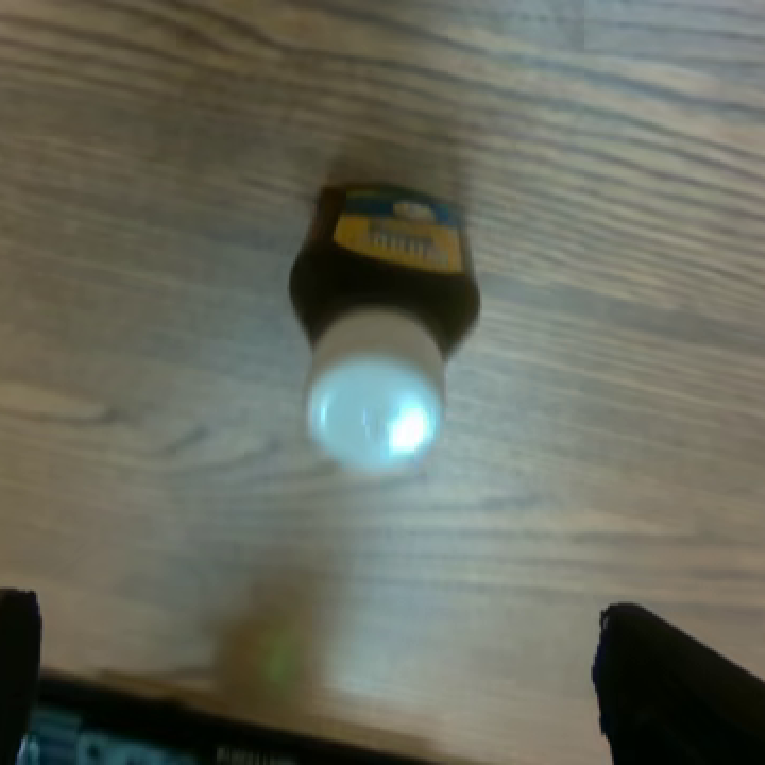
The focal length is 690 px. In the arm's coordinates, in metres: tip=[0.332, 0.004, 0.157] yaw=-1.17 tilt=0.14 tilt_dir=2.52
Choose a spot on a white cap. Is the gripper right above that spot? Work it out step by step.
White cap: pixel (377, 379)
Spot straight below the gripper: (342, 414)
Gap right in the image ≈ 0.006 m
Gap up in the image ≈ 0.009 m
Image right, in the arm's axes = (cos(yaw), sin(yaw)) = (cos(-1.17), sin(-1.17)) = (0.390, -0.921)
Image up, in the arm's axes = (-sin(yaw), cos(yaw)) = (0.921, 0.390)
Move = gap right × image right + gap up × image up = 0.006 × (0.390, -0.921) + 0.009 × (0.921, 0.390) = (0.011, -0.002) m
New position = tip + move = (0.332, 0.004) + (0.011, -0.002) = (0.343, 0.002) m
Length of the move = √(0.011² + (-0.002)²) = 0.011 m
Lined up (within 0.02 m)? 0.011 < 0.02, so yes
